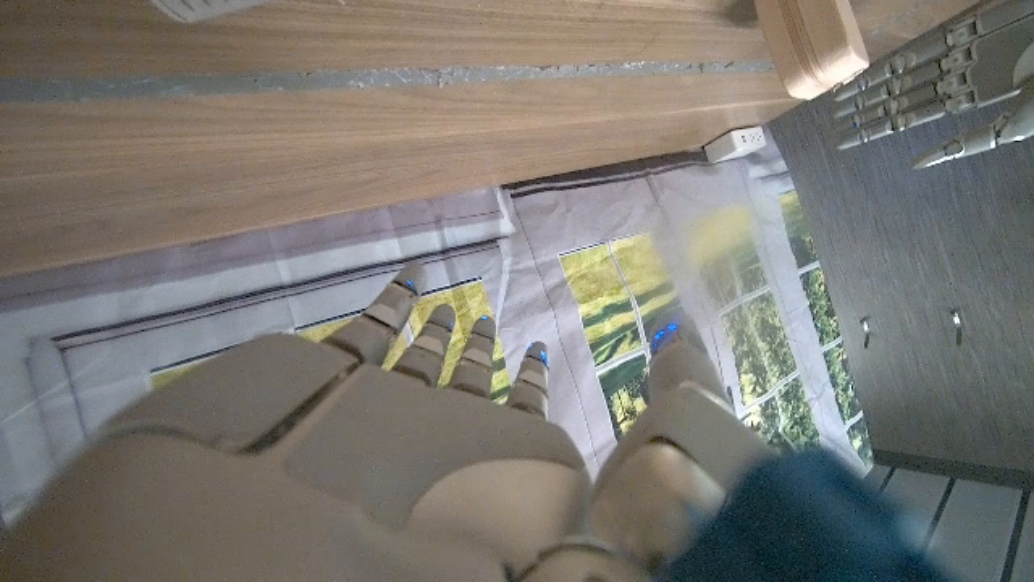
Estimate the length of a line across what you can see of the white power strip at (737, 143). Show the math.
Physical size ≈ 15.0 cm
Opposite edges: (706, 154), (762, 135)
Size in the image = √((762 - 706)² + (154 - 135)²) = 59 px
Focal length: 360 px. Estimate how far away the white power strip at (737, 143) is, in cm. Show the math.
Distance from the camera = focal length · physical size / size in the image = 360 · 15.0 / 59 = 91.5 cm
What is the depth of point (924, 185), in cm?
149.0
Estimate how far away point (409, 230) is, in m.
0.524
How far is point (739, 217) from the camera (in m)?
0.866
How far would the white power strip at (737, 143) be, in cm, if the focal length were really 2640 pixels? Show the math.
Distance from the camera = focal length · physical size / size in the image = 2640 · 15.0 / 59 = 671.2 cm
